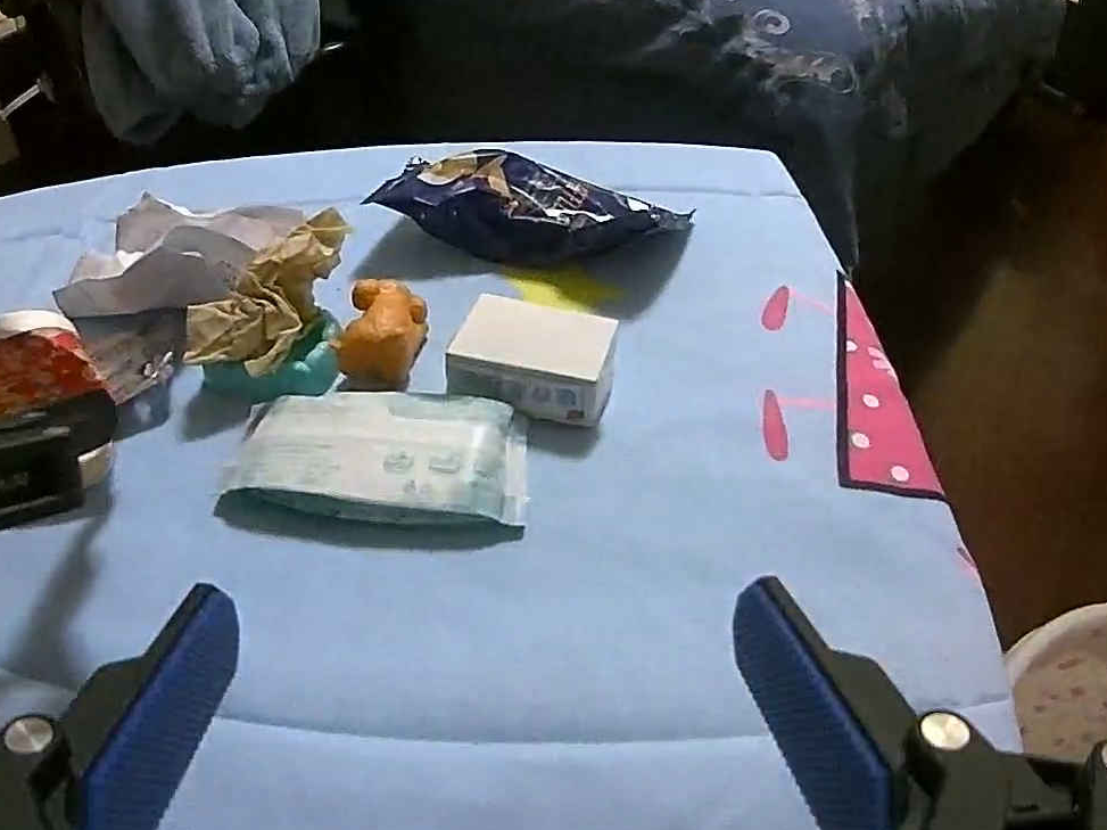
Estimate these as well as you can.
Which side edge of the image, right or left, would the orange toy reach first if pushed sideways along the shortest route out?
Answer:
left
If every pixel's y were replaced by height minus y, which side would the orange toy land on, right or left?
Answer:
left
